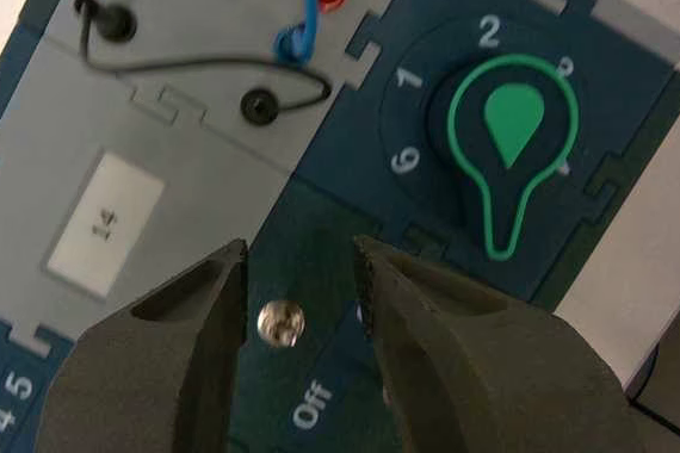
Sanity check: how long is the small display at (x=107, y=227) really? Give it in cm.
4.9cm
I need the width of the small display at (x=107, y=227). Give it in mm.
25mm
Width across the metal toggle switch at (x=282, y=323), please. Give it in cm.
1.8cm
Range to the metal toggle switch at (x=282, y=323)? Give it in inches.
7.5in
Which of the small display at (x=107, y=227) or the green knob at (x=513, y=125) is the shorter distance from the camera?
the green knob
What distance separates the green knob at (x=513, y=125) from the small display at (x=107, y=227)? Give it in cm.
14.1cm
